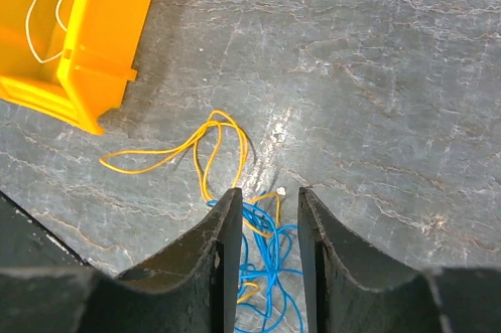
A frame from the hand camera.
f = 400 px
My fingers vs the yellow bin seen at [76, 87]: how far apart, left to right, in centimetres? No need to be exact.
Just about 14 centimetres to the left.
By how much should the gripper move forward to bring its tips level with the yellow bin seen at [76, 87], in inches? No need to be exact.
5 inches in the pointing direction.
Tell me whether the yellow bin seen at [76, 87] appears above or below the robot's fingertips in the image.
In the image, the yellow bin seen at [76, 87] is above the robot's fingertips.
